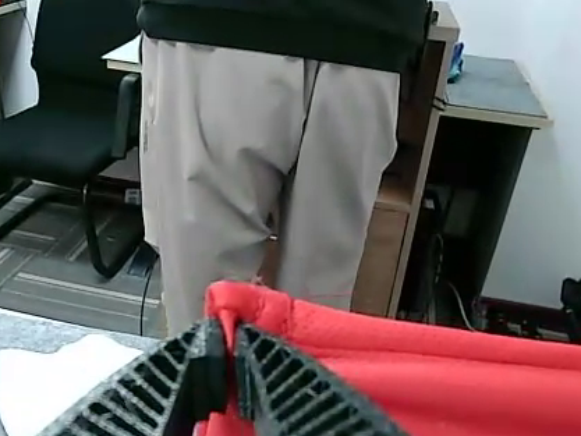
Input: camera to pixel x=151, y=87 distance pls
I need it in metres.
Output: Roughly 0.78m
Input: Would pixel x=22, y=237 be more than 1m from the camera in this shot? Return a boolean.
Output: True
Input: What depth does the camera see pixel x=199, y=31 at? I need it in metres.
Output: Roughly 0.71m
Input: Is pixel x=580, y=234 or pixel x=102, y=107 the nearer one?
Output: Pixel x=580, y=234
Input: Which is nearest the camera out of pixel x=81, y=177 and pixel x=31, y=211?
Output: Pixel x=81, y=177
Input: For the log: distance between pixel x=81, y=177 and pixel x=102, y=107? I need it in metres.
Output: Roughly 0.41m
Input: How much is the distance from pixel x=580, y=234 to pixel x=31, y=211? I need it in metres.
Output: Roughly 1.74m
